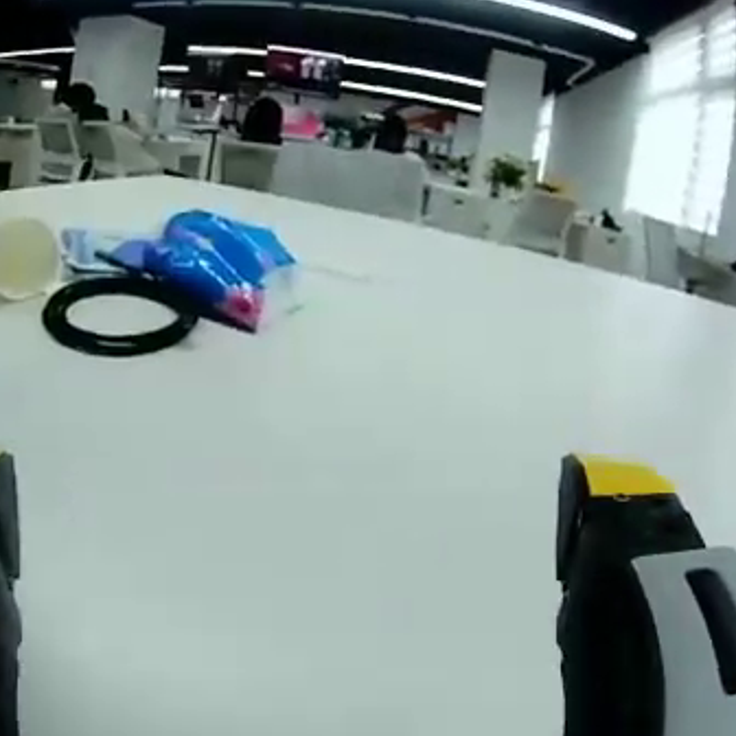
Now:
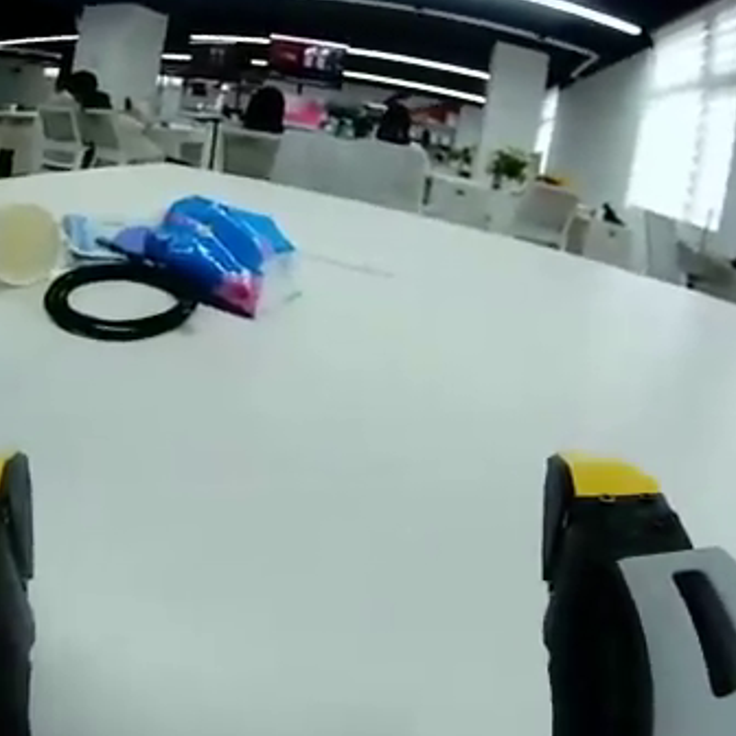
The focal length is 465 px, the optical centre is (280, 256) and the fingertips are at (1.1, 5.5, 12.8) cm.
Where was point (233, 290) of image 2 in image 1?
[234, 304]
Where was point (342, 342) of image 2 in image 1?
[346, 355]
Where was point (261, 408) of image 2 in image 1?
[266, 423]
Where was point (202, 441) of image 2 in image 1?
[206, 457]
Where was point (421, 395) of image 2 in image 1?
[428, 406]
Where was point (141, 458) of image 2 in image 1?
[142, 475]
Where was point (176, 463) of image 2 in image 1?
[179, 479]
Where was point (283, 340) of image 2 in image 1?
[286, 351]
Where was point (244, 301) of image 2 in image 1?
[245, 315]
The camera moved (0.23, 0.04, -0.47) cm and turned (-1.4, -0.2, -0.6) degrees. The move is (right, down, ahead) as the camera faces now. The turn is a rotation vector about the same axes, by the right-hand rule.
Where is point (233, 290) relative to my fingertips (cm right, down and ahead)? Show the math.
Match in image 1: (234, 304)
Lens distortion: small
Without the rotation = (234, 304) rotated by (1.4, 0.2, 0.6) degrees = (235, 292)
Parallax in x = 235 - 233 = 2 px, too small to triangulate
Depth: about 39.0 cm
Right of the camera = (x - centre x) * depth / focal length = (233 - 280) * 39.0 / 465 = -3.9 cm
Down from the camera = (y - centre y) * depth / focal length = (290 - 256) * 39.0 / 465 = 2.9 cm
From the fingertips = (right, down, depth) - fingertips = (-3.9, 2.9, 39.0) - (1.1, 5.5, 12.8) = (-5.0, -2.6, 26.2) cm
Would the fingertips close on that exact spot? no
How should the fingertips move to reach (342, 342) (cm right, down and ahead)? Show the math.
Match in image 1: (346, 355)
Lens distortion: small
Without the rotation = (346, 355) rotated by (1.4, 0.2, 0.6) degrees = (346, 344)
Parallax in x = 346 - 342 = 4 px, too small to triangulate
Depth: about 37.5 cm
Right of the camera: about 5.1 cm
Down from the camera: about 7.1 cm
From the fingertips = (right, down, depth) - fingertips = (5.1, 7.1, 37.5) - (1.1, 5.5, 12.8) = (4.0, 1.6, 24.7) cm
Would the fingertips close on that exact spot? no
